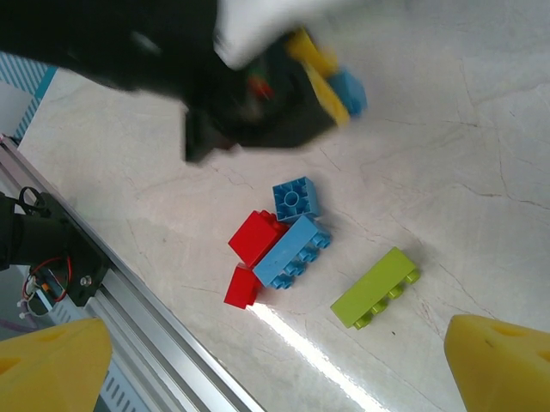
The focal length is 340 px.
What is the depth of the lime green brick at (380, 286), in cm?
23.2
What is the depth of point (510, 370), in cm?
6.9
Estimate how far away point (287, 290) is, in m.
0.293
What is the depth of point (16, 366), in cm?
6.6
